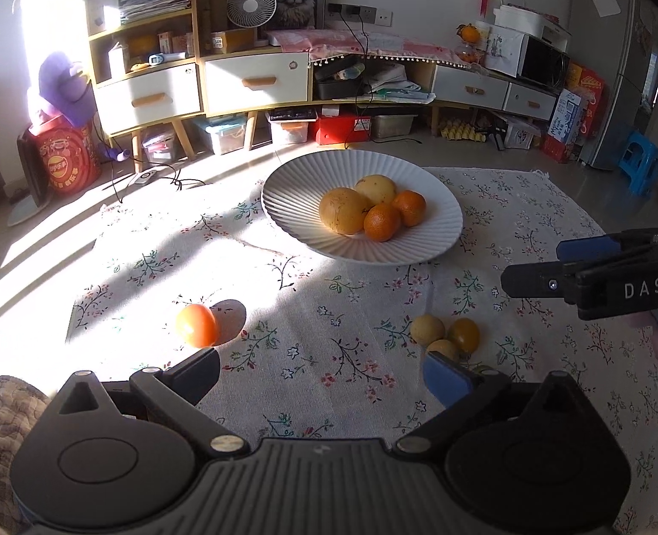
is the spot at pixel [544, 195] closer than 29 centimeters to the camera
No

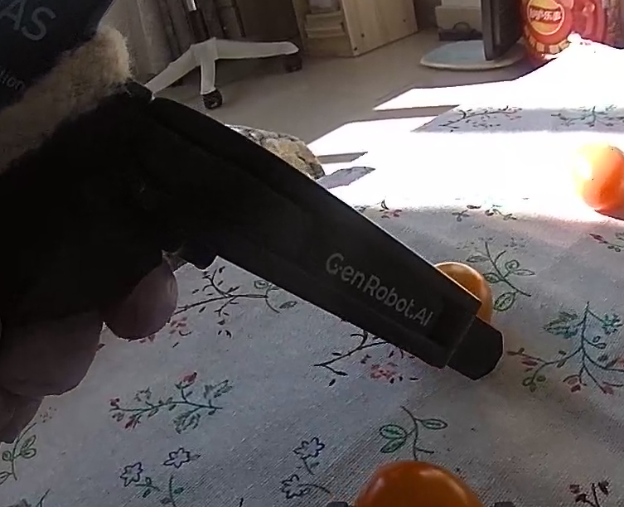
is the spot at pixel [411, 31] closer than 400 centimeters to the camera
Yes

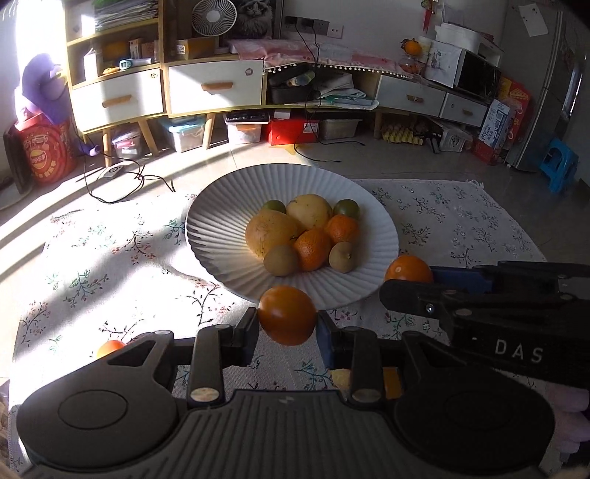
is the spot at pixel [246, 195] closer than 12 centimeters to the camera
No

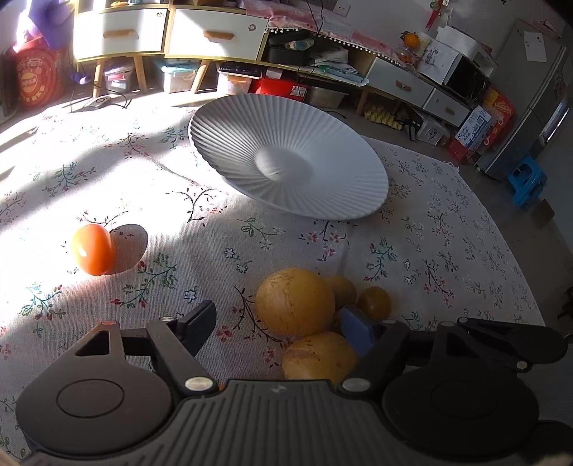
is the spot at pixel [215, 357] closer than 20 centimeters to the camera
Yes

